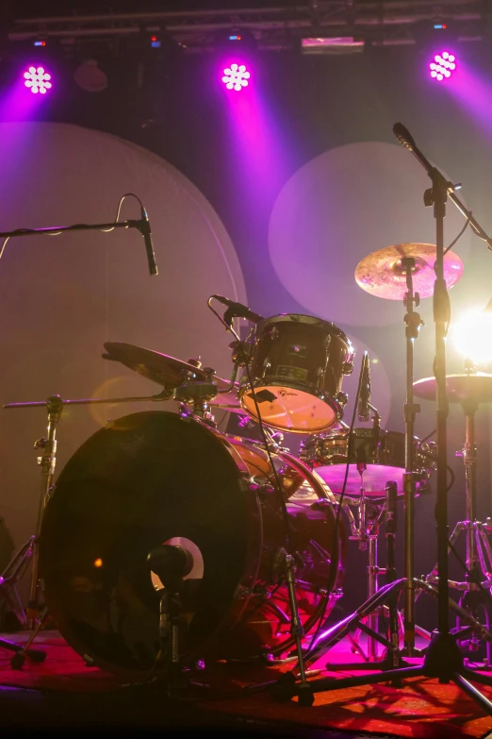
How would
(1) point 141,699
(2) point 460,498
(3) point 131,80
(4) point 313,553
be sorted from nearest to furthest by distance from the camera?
(1) point 141,699 < (4) point 313,553 < (2) point 460,498 < (3) point 131,80

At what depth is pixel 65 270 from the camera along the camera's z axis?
18.4 ft

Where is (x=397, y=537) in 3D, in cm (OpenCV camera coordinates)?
(113, 125, 492)

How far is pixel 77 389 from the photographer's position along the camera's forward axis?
541cm

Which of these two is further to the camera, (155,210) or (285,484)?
(155,210)

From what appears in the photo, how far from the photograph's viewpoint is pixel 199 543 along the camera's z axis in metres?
2.74

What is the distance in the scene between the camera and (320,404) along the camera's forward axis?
3.21 metres

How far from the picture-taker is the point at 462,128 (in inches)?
224

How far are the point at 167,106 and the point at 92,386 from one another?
103 inches

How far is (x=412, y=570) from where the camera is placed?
2.91 meters

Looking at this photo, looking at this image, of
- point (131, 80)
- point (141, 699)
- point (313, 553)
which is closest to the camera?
point (141, 699)

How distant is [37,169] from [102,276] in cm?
116

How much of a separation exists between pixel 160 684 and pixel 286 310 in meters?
3.63

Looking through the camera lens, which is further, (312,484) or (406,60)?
(406,60)

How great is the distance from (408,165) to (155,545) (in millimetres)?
4182

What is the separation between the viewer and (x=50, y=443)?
345 centimetres

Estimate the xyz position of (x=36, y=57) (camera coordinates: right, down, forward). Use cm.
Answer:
(-186, -276, 583)

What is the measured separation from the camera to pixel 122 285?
5.59 meters

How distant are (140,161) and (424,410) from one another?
10.7ft

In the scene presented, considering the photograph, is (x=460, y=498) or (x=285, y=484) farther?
(x=460, y=498)

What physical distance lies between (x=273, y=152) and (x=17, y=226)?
7.66 ft

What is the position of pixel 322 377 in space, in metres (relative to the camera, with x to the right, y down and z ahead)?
(0.36, 0.04, 3.10)

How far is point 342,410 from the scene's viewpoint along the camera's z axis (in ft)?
10.6
